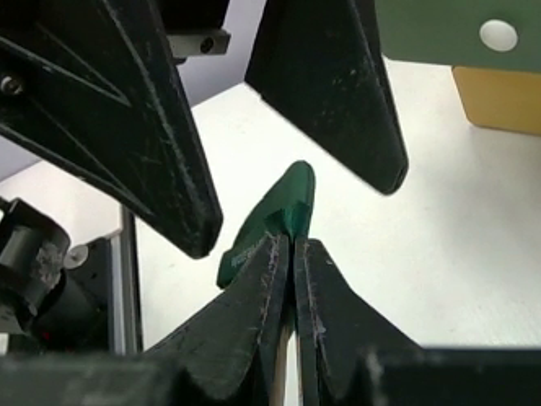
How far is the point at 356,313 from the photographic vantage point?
0.096 metres

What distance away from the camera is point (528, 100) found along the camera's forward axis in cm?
49.6

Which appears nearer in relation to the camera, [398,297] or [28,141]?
[28,141]

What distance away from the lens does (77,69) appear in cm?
15.5

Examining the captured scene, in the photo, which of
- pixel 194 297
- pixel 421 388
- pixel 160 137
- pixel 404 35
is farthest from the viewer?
pixel 194 297

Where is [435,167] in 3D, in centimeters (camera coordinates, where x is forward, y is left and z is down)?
(54.9, -14.3, -3.1)

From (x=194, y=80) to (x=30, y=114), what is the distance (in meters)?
0.608

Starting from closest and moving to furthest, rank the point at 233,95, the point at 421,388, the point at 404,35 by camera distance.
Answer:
the point at 421,388, the point at 404,35, the point at 233,95

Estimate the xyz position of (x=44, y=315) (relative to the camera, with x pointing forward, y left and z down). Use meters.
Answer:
(0.533, 0.183, 0.091)

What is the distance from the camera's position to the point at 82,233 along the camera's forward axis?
2.245ft

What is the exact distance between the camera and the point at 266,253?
0.129m

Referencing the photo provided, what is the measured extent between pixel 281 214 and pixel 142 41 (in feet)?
0.174

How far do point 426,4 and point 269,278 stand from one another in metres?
0.300

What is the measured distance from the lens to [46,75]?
0.165 meters

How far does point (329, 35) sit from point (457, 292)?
1.026ft

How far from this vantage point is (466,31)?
1.209ft

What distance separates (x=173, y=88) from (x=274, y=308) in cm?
6.3

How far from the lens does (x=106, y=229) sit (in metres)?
0.674

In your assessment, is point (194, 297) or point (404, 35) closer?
point (404, 35)

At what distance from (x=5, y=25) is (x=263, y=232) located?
3.21 inches

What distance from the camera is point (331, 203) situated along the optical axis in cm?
57.3

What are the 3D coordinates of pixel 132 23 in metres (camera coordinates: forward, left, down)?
(0.139, 0.030, -0.039)

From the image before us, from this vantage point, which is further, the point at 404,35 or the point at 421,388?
the point at 404,35
